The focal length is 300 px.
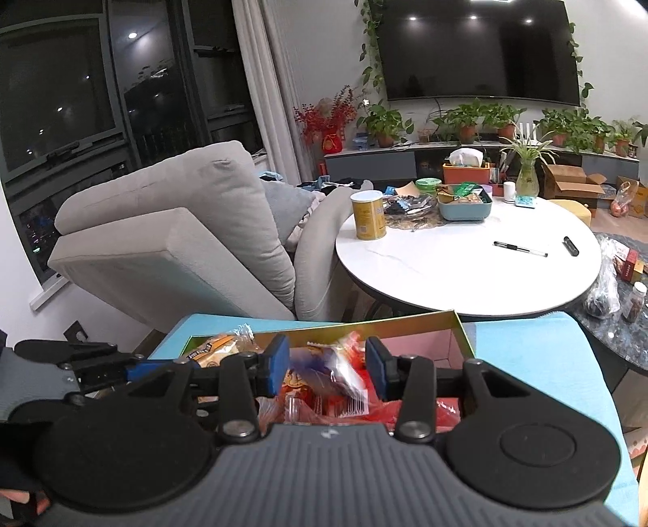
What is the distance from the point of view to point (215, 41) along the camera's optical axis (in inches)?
59.58

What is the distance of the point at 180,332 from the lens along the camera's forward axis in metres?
0.42

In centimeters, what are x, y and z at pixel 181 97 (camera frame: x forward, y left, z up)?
(141.9, 86.3, 101.8)

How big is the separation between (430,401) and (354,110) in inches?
91.49

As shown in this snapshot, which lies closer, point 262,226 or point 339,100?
point 262,226

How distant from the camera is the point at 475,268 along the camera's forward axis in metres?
0.59

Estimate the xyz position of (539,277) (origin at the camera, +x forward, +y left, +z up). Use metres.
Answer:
(0.510, -0.440, -0.016)

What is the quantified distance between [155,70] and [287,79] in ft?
3.52

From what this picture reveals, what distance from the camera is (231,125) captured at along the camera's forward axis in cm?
185.6

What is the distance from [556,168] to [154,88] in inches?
100.87

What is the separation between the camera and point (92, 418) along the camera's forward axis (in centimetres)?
4.6

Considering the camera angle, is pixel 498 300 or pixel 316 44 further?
pixel 316 44

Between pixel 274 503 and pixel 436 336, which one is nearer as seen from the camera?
pixel 274 503

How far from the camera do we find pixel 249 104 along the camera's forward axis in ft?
6.39

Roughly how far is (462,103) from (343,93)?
0.90 metres

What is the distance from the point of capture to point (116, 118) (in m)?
0.97

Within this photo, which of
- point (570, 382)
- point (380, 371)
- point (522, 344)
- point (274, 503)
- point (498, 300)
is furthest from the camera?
point (498, 300)

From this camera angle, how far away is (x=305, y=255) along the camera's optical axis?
0.71 m

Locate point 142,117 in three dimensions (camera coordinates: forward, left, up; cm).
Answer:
(116.2, 92.9, 76.4)

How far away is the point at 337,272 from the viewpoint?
0.82 m

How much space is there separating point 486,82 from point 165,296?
233.1cm

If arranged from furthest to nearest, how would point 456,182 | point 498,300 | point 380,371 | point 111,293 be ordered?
point 456,182
point 111,293
point 498,300
point 380,371

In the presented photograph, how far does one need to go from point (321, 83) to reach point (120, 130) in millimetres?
1575
